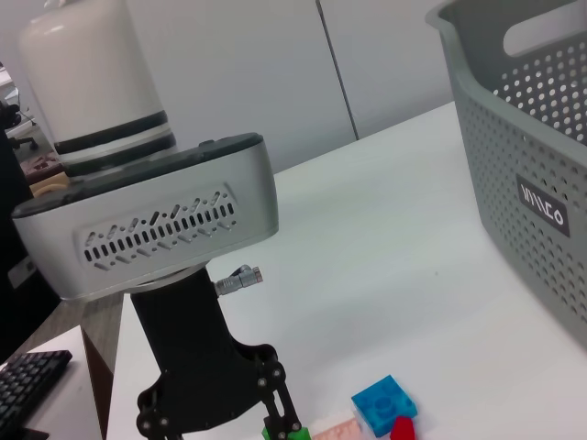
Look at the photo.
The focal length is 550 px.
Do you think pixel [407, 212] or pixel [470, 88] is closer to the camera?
pixel [470, 88]

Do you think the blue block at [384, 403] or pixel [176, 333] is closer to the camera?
pixel [176, 333]

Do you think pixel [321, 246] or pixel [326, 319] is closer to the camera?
pixel [326, 319]

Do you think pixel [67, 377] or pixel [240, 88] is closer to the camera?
pixel [240, 88]

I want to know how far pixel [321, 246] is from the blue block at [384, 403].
225 mm

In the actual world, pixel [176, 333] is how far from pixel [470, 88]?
245 mm

